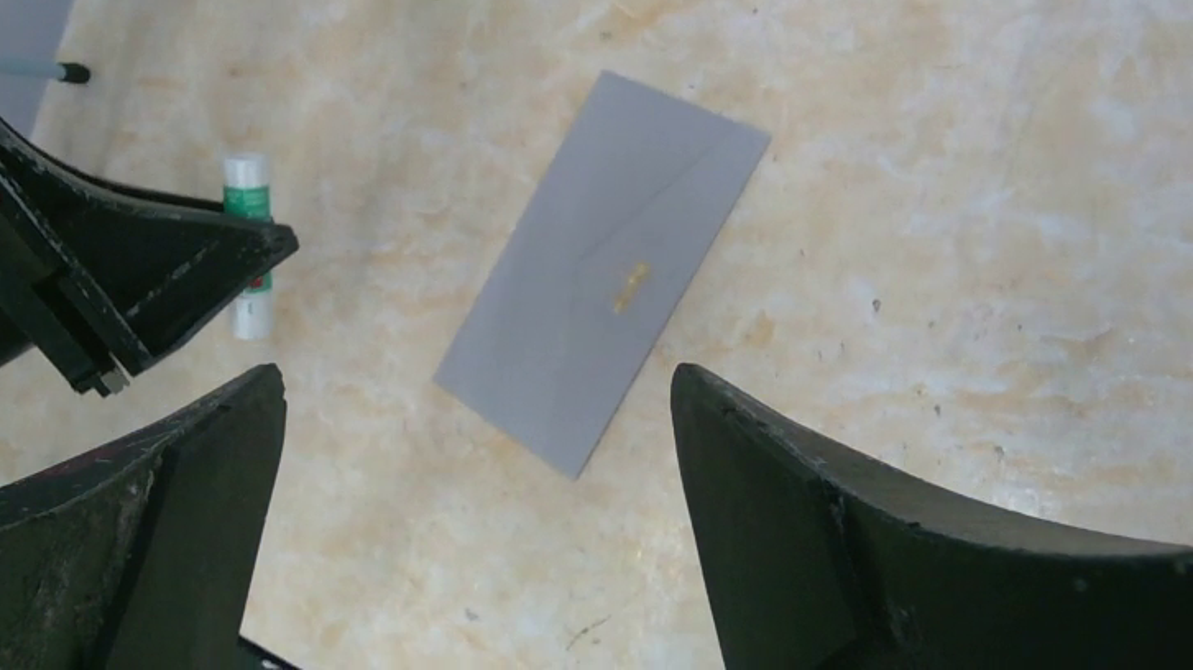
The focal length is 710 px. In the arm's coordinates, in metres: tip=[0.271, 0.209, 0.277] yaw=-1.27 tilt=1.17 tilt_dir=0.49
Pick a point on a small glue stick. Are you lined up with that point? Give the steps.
Small glue stick: pixel (247, 168)
Where the gripper would land if lowered straight down: (687, 432)
Error right in the picture ≈ -0.141 m
Error up in the picture ≈ 0.102 m
Picture right, in the arm's axes = (cos(yaw), sin(yaw)) = (cos(-1.27), sin(-1.27)) = (0.296, -0.955)
Picture up, in the arm's axes = (-sin(yaw), cos(yaw)) = (0.955, 0.296)
Move = error right × picture right + error up × picture up = -0.141 × (0.296, -0.955) + 0.102 × (0.955, 0.296) = (0.056, 0.165) m
Target = tip + move = (0.271, 0.209) + (0.056, 0.165) = (0.327, 0.374) m
Length of the move = √(0.056² + 0.165²) = 0.174 m
Lined up (within 0.02 m)? 0.174 ≥ 0.02, so no
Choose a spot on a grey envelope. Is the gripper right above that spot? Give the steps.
Grey envelope: pixel (653, 165)
Where the gripper would land if lowered straight down: (687, 432)
Error right in the picture ≈ -0.008 m
Error up in the picture ≈ 0.153 m
Picture right, in the arm's axes = (cos(yaw), sin(yaw)) = (cos(-1.27), sin(-1.27)) = (0.296, -0.955)
Picture up, in the arm's axes = (-sin(yaw), cos(yaw)) = (0.955, 0.296)
Move = error right × picture right + error up × picture up = -0.008 × (0.296, -0.955) + 0.153 × (0.955, 0.296) = (0.144, 0.053) m
Target = tip + move = (0.271, 0.209) + (0.144, 0.053) = (0.415, 0.262) m
Length of the move = √(0.144² + 0.053²) = 0.153 m
Lined up (within 0.02 m)? 0.153 ≥ 0.02, so no
